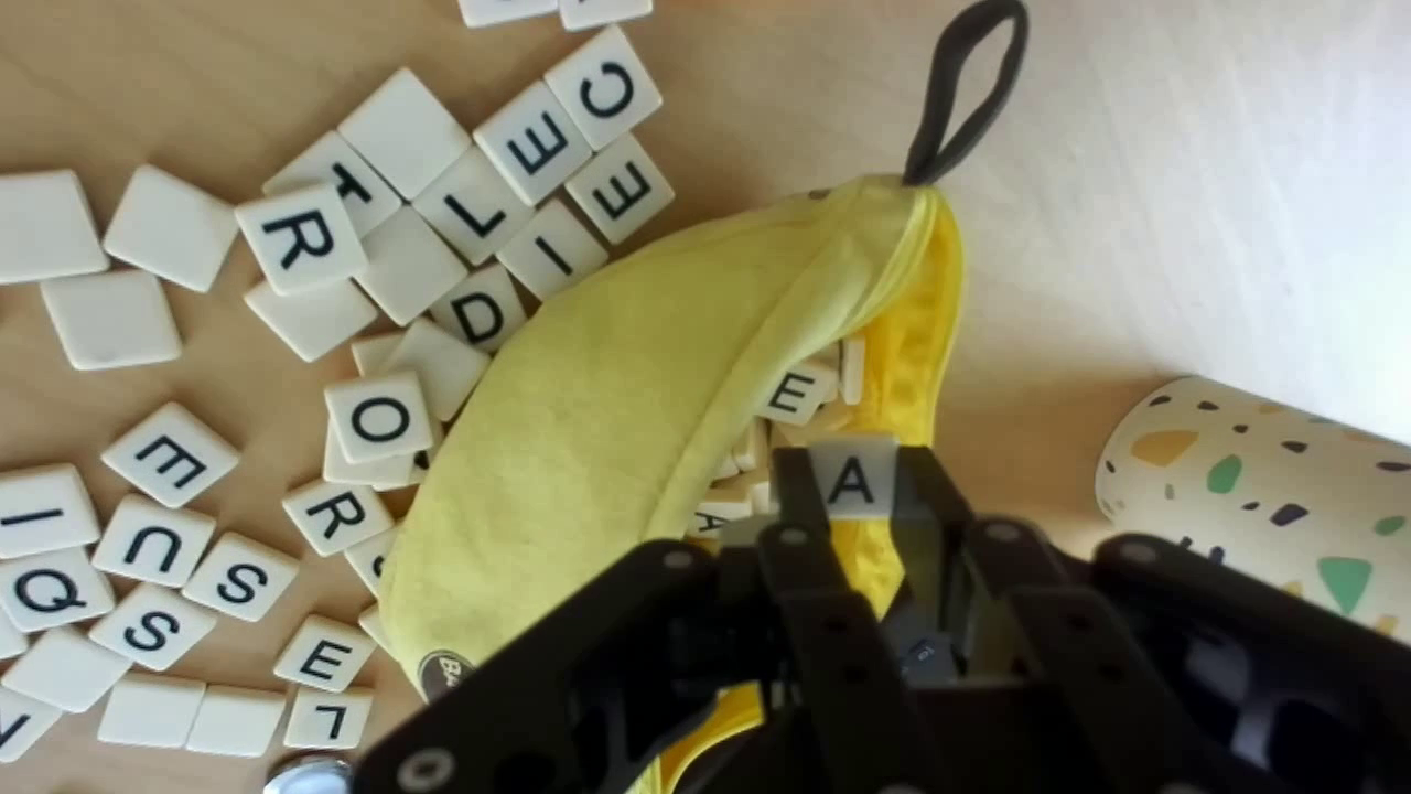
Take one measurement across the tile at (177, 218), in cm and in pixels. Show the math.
Actual span ≈ 1.9 cm
Edges: (153, 272), (193, 185)
Span in pixels = √((193 − 153)² + (272 − 185)²) = 96 px
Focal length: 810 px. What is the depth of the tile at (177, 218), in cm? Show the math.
Depth = focal length × actual span / span in pixels = 810 × 1.9 / 96 = 16.0 cm
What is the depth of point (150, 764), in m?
0.203
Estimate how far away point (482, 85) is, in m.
0.163
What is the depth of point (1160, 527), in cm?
24.9
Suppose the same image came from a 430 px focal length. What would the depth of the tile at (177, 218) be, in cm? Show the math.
Depth = focal length × actual span / span in pixels = 430 × 1.9 / 96 = 8.5 cm
